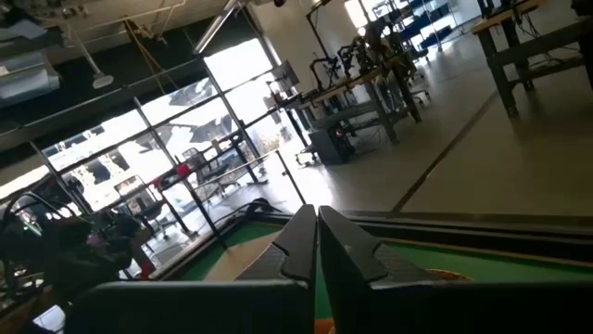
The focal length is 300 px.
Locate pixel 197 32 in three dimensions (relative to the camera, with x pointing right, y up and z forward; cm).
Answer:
(-144.1, 200.8, 442.3)

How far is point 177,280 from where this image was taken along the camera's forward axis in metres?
0.665

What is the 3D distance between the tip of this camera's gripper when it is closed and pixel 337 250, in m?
0.033

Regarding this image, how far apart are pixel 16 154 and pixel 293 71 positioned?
365.6 cm

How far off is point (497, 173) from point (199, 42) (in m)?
4.162

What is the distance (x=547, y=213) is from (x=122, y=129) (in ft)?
14.723

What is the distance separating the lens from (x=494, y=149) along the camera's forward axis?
205.2 cm

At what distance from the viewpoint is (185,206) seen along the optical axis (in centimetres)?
418.4

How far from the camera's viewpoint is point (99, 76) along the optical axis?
3942 millimetres

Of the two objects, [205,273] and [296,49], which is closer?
[205,273]

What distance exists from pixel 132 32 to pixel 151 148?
1562 mm

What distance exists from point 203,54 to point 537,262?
15.742ft

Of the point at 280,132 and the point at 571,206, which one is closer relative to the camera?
the point at 571,206

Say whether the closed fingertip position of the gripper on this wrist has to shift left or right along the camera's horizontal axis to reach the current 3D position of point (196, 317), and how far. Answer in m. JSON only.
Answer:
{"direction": "left", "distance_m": 0.022}

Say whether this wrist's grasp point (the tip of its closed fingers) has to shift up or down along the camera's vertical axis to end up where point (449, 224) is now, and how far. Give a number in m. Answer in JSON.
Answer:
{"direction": "down", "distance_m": 0.052}

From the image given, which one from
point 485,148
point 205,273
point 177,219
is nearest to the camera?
point 205,273

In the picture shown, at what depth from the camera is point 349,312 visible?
2.70 inches

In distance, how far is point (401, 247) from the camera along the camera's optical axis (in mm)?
392

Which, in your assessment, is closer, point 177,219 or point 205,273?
point 205,273

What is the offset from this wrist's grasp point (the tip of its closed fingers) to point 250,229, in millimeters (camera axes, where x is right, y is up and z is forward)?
(-115, -126, 598)

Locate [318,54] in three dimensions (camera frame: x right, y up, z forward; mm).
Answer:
(329, 1626, 4302)

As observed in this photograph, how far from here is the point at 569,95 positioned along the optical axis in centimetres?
224.7

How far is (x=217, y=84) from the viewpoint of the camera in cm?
450.7

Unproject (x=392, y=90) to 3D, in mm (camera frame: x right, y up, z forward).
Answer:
(1023, 815, 3160)

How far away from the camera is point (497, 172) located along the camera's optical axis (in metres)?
1.805

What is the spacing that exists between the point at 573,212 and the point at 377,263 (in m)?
1.706

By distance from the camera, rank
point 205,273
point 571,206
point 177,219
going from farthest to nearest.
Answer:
1. point 177,219
2. point 571,206
3. point 205,273
